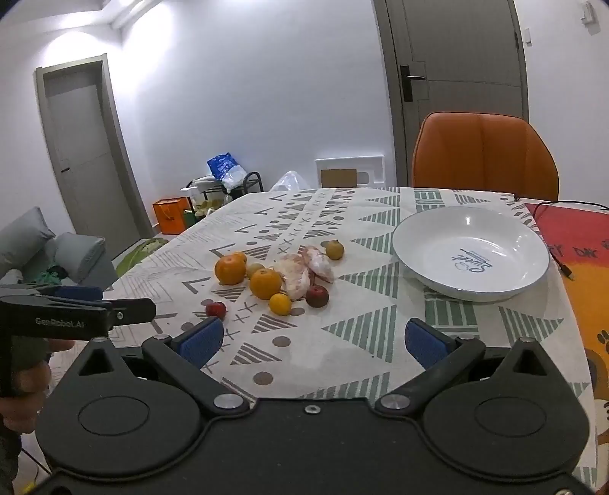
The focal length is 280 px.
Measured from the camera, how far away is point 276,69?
1.56 meters

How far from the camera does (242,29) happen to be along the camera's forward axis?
145.7 cm

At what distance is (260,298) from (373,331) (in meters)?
0.14

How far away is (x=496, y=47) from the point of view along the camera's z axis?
1031mm

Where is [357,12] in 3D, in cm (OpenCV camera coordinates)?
(26.2, -140.7, 121.7)

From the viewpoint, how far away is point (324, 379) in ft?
0.72

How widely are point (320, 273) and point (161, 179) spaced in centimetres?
260.2

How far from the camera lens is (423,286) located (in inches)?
11.85

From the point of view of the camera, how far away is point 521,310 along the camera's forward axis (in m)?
0.23

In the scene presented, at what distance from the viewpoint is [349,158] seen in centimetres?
170.3

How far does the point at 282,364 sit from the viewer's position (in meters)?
0.24

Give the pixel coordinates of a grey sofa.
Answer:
(57, 251)

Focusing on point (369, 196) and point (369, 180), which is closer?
point (369, 196)

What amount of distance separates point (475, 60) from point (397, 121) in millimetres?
635

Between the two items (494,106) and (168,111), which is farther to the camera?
(168,111)

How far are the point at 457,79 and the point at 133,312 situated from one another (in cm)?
176.0

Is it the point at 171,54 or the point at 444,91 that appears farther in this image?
the point at 171,54

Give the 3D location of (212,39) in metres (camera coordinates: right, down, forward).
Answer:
(-0.730, -1.540, 1.544)
